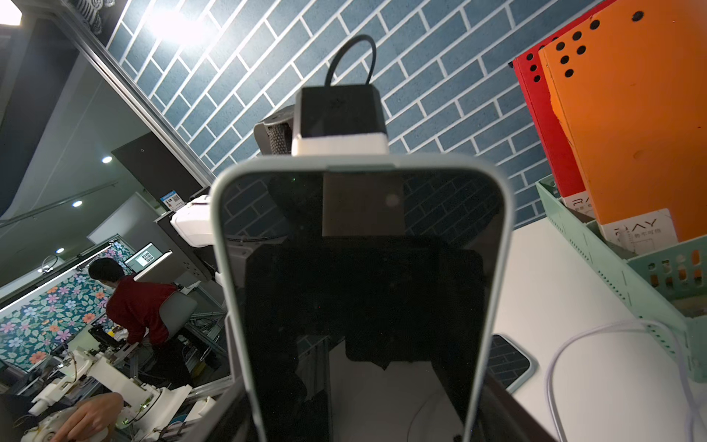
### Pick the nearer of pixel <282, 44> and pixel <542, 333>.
pixel <542, 333>

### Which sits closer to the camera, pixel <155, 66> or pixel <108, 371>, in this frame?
pixel <155, 66>

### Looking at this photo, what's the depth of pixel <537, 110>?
about 36.2 centimetres

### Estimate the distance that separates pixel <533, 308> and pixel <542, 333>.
about 4.5 centimetres

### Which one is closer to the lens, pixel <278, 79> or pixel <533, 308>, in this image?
pixel <533, 308>

